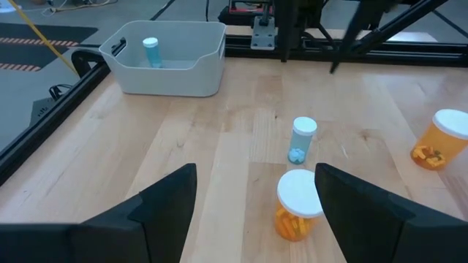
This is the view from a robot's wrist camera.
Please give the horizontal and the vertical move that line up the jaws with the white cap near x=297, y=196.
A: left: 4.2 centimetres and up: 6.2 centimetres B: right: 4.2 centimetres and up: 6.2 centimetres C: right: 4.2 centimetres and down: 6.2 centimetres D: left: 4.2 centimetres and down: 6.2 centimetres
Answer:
C
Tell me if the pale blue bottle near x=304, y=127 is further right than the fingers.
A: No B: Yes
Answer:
B
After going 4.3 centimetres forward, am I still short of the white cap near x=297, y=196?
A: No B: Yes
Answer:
B
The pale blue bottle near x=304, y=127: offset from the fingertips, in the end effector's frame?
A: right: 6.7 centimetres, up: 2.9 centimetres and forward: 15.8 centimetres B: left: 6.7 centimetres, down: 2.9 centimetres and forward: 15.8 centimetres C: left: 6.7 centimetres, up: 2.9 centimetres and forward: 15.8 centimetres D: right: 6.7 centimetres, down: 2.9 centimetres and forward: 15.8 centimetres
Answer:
D
